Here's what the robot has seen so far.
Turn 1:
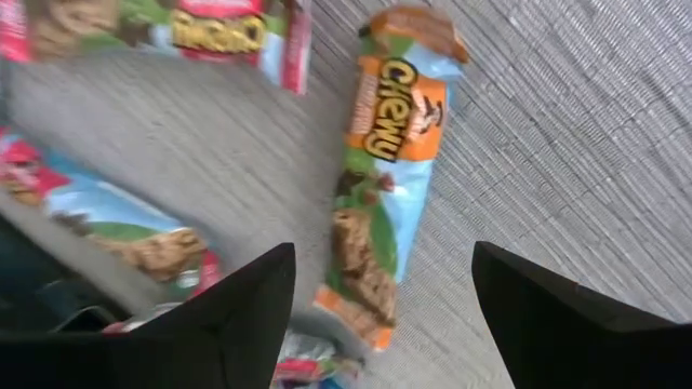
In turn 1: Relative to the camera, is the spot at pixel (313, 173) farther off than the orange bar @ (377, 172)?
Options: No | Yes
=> Yes
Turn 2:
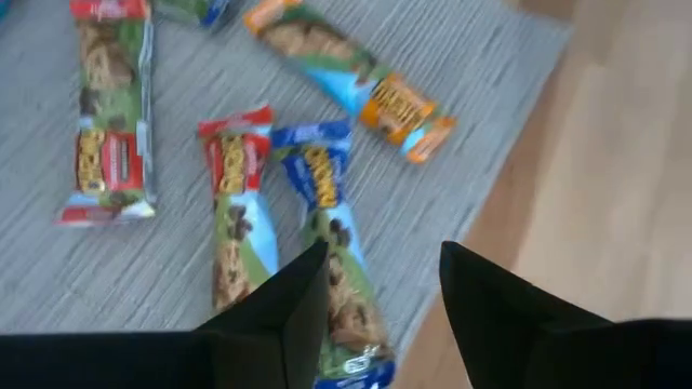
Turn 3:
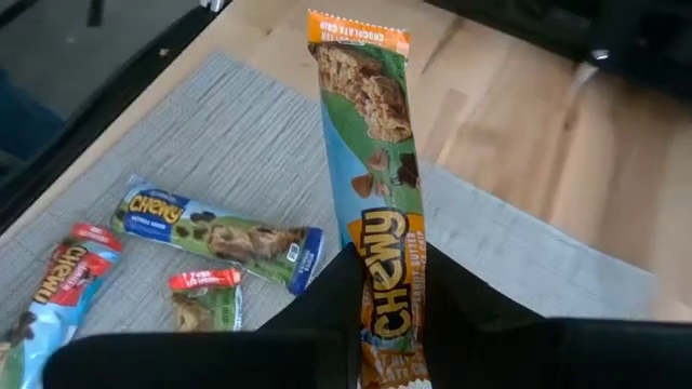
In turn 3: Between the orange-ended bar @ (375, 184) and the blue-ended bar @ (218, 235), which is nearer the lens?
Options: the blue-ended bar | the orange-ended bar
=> the orange-ended bar
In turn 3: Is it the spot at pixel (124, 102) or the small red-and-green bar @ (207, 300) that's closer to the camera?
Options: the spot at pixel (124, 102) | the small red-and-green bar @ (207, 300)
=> the small red-and-green bar @ (207, 300)
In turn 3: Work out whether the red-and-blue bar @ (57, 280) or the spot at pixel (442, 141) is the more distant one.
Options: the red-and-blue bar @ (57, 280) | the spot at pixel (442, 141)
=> the spot at pixel (442, 141)
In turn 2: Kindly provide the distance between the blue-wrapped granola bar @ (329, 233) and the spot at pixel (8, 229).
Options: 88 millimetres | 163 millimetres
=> 163 millimetres
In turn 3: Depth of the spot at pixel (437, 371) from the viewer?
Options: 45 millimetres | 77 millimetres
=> 77 millimetres
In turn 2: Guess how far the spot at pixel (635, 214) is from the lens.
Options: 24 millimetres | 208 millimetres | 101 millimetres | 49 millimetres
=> 208 millimetres
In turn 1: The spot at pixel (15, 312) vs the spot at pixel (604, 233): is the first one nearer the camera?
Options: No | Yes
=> No
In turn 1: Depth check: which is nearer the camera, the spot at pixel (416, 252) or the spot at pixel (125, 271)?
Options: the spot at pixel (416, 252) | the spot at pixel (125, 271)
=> the spot at pixel (416, 252)
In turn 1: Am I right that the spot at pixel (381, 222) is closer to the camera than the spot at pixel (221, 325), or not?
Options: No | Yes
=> No
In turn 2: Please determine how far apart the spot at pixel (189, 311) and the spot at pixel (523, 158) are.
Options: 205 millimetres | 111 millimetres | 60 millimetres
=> 205 millimetres
